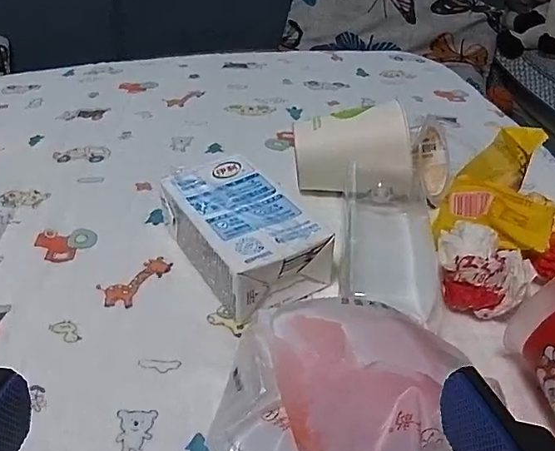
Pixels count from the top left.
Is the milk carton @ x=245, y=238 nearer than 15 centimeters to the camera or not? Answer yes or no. no
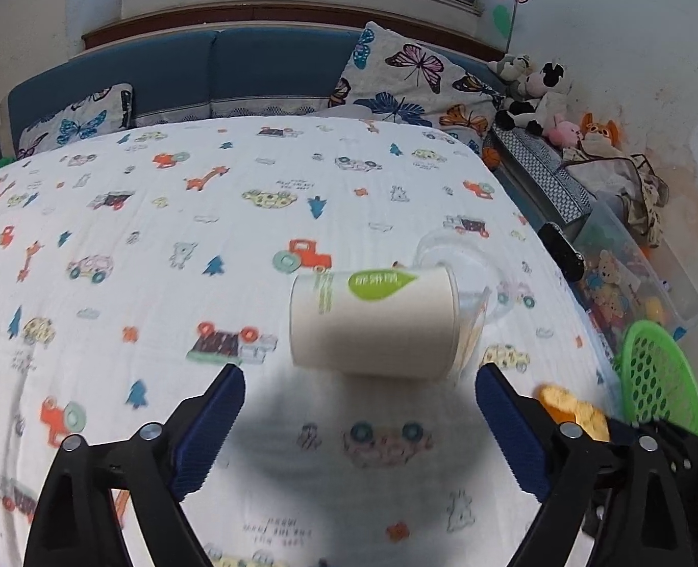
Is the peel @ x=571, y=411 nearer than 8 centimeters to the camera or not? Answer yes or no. no
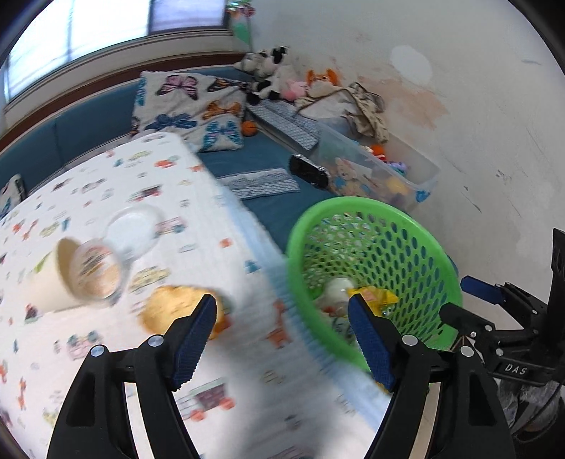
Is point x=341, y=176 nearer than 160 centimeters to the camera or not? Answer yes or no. yes
